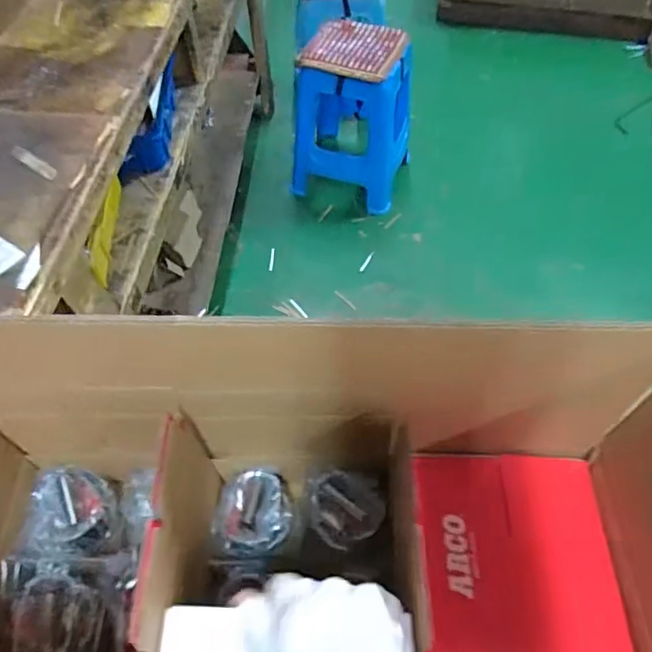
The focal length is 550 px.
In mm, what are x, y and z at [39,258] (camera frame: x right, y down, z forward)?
(-351, -83, 673)

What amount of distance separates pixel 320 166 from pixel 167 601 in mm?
1517

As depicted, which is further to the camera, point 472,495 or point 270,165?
point 270,165

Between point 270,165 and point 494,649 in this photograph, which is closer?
point 494,649

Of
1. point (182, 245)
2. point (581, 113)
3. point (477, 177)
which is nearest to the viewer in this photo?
point (182, 245)

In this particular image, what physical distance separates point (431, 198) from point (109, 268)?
3.994ft

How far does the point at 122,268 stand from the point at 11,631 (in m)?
0.598

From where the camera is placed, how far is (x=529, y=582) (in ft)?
1.514

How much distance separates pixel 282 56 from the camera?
212.0 centimetres

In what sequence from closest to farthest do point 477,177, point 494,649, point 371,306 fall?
point 494,649 → point 371,306 → point 477,177

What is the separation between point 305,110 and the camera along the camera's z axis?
1.630m

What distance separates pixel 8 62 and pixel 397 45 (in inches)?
42.95

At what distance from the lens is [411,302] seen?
1.763m

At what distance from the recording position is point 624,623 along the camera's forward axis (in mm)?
443

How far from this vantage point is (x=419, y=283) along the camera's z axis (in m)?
1.760

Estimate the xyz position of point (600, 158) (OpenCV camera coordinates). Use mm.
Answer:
(1009, -616, 2013)

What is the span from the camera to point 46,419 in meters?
0.519

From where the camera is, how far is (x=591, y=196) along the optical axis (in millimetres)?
1885

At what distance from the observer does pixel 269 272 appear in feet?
5.538

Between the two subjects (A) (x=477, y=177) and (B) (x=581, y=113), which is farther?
(B) (x=581, y=113)

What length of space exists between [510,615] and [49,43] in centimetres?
108.6

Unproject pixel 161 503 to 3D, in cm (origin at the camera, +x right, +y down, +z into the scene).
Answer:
(-11.6, 12.5, 38.6)

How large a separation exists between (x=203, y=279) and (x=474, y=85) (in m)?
1.565
